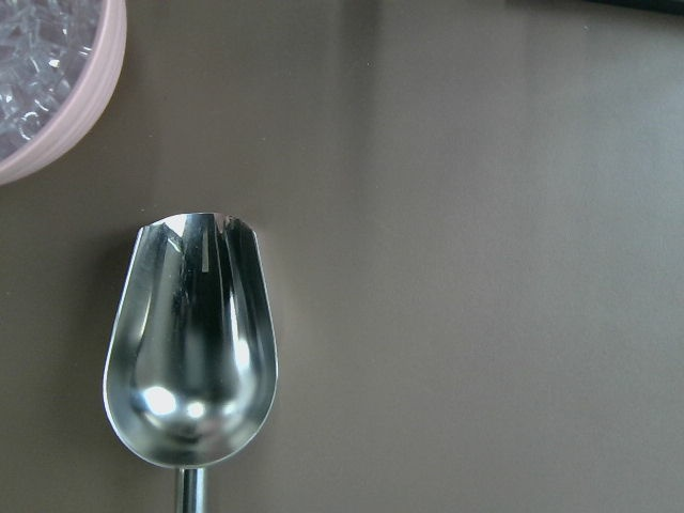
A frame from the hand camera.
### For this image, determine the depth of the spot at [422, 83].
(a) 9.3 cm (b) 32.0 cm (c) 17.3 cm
b

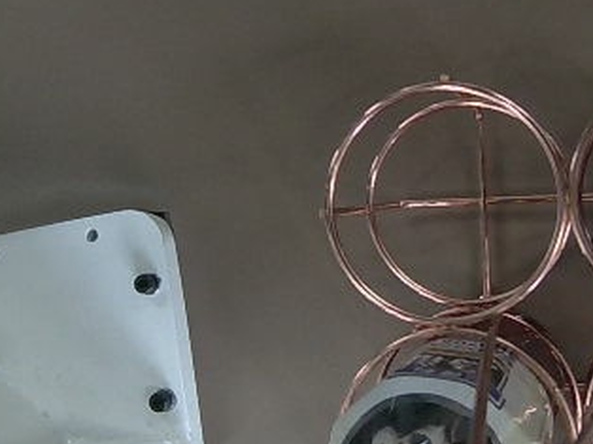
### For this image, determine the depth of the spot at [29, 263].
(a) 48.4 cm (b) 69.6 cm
a

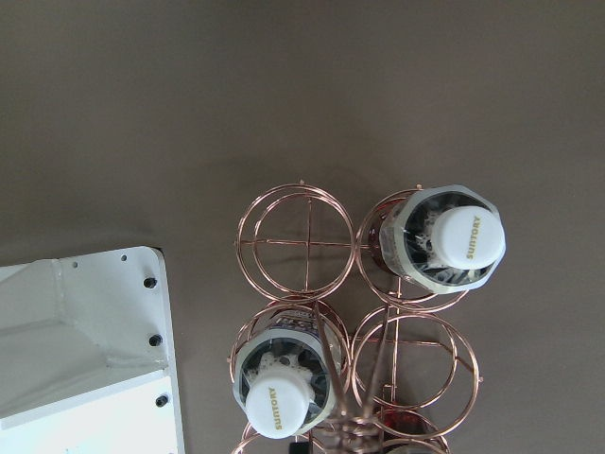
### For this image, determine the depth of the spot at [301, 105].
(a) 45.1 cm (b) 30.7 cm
a

